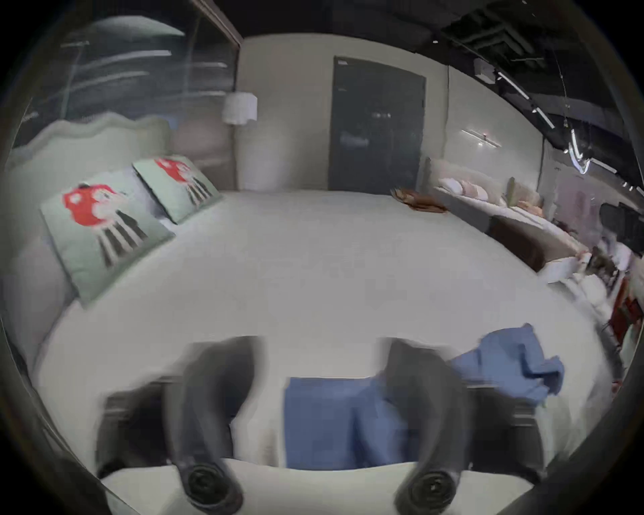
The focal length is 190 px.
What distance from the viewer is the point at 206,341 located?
9.52 inches

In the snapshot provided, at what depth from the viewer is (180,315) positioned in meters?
0.277

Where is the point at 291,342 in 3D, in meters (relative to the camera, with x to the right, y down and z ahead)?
(-0.046, 0.125, 0.260)

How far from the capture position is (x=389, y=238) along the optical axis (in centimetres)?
59.9

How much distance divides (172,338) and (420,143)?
3.383 metres

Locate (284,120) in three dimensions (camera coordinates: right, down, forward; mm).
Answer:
(-530, -1901, 2170)

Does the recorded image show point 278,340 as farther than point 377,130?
No

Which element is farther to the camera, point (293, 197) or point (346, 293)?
point (293, 197)

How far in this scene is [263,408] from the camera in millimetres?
169

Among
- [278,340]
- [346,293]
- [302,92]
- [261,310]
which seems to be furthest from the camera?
[302,92]

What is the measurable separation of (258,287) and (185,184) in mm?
769

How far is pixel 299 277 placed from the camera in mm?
400

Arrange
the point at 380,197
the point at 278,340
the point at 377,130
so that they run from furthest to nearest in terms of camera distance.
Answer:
the point at 377,130
the point at 380,197
the point at 278,340

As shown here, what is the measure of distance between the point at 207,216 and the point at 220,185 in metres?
1.678

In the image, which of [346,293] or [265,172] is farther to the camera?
[265,172]

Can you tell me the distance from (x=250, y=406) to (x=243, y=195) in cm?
111.2

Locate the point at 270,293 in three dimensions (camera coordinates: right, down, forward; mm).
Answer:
(-100, 69, 352)

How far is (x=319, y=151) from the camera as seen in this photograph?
243.8cm

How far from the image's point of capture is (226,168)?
6.981 feet

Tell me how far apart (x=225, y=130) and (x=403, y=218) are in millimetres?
2480

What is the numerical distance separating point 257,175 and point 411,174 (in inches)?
94.00

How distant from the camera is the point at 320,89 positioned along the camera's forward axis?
195.6 centimetres

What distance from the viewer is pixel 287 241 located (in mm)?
543
